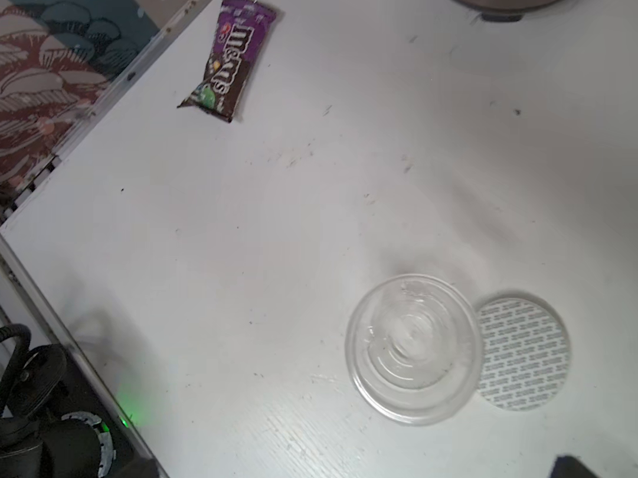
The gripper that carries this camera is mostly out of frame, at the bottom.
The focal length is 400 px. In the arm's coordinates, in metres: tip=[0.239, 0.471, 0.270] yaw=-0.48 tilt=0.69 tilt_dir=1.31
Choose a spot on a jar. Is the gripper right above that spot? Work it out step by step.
Jar: pixel (411, 349)
Where the gripper would land: (409, 378)
Error right in the picture ≈ 0.002 m
Error up in the picture ≈ 0.024 m
Picture right, in the arm's axes = (cos(yaw), sin(yaw)) = (cos(-0.48), sin(-0.48)) = (0.887, -0.462)
Picture up, in the arm's axes = (-sin(yaw), cos(yaw)) = (0.462, 0.887)
Move = error right * picture right + error up * picture up = 0.002 * (0.887, -0.462) + 0.024 * (0.462, 0.887) = (0.013, 0.020) m
Goal = tip + move = (0.239, 0.471) + (0.013, 0.020) = (0.252, 0.491) m
Length of the move = sqrt(0.013^2 + 0.020^2) = 0.024 m
Lined up (within 0.02 m)? 0.024 >= 0.02, so no
